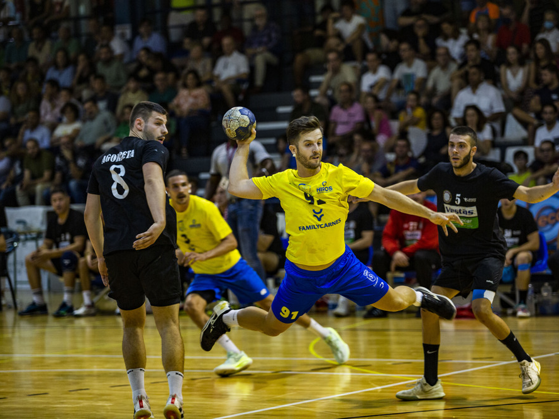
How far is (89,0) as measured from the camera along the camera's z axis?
37.4m

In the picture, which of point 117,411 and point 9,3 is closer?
point 117,411

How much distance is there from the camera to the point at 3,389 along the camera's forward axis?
486 inches

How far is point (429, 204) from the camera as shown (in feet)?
59.8

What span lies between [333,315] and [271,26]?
38.3 feet

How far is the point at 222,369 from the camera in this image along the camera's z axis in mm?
12985

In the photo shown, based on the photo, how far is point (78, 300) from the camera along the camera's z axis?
26910mm

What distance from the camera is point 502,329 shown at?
1078 cm

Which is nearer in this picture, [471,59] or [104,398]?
[104,398]

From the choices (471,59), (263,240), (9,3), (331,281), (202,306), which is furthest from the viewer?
(9,3)

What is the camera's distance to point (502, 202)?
761 inches

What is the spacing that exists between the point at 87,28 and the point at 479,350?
25.2m

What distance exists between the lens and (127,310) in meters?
9.69

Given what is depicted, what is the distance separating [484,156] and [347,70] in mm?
5307

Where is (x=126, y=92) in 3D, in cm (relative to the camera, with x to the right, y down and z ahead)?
(-333, -255, 3138)

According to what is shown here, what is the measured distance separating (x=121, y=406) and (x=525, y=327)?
7490 mm

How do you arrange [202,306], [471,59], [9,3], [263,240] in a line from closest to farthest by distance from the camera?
[202,306] → [263,240] → [471,59] → [9,3]

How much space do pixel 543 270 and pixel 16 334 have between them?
7.17 meters

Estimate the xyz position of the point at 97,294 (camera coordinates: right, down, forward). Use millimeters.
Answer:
(-3410, 1599, 27035)

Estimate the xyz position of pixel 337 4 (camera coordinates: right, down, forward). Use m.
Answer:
(1.32, -4.63, 32.56)

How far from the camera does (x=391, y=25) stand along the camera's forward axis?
101 ft

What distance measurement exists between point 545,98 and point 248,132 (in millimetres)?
15153

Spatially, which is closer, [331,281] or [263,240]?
[331,281]
